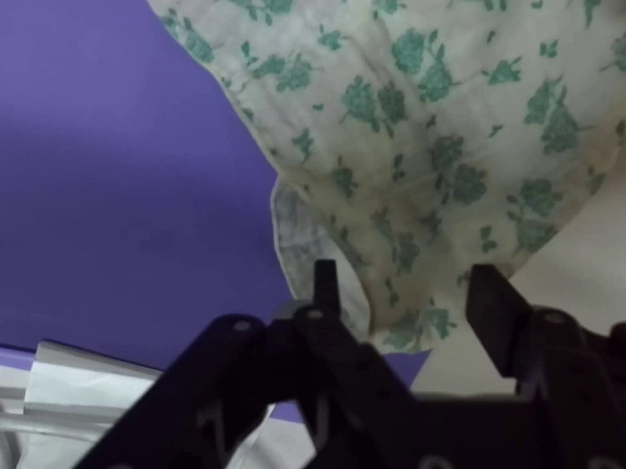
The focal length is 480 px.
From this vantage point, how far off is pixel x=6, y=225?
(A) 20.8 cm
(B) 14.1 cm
A
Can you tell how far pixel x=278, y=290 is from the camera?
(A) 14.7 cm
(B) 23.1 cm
B
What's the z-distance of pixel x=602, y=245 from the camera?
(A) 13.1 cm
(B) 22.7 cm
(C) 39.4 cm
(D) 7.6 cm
B
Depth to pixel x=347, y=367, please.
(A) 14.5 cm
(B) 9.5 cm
B
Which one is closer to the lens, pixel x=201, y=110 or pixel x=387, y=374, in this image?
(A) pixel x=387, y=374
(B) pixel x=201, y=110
A
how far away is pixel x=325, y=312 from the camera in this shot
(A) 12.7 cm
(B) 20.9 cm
A
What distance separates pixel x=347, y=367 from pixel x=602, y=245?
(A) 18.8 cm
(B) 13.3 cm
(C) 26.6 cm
A
